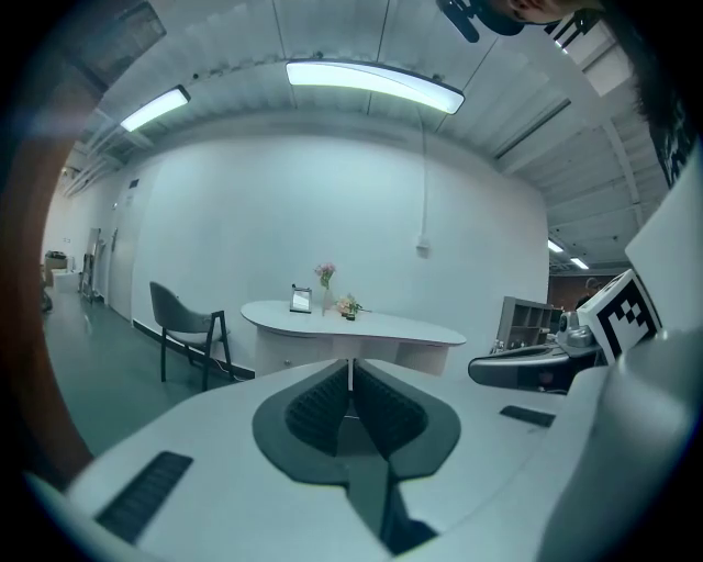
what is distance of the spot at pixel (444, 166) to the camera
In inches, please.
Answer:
I'd say 52.9 in.
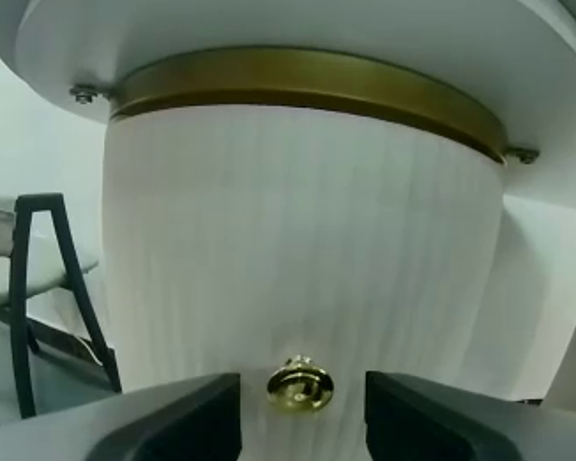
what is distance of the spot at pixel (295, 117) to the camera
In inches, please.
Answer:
I'd say 4.0 in.
